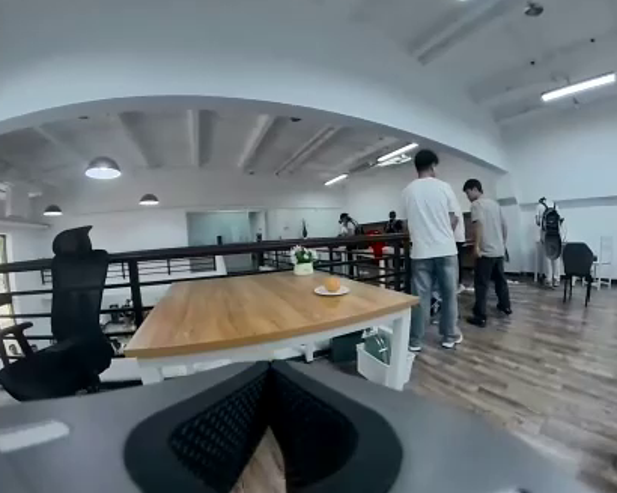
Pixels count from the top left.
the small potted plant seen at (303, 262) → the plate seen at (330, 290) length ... 0.49 meters
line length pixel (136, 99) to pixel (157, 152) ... 4.90 meters
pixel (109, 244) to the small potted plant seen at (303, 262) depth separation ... 3.22 meters
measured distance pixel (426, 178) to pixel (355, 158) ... 4.79 meters
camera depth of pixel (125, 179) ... 4.84 meters
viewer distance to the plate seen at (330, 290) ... 1.00 meters
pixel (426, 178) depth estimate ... 1.84 meters
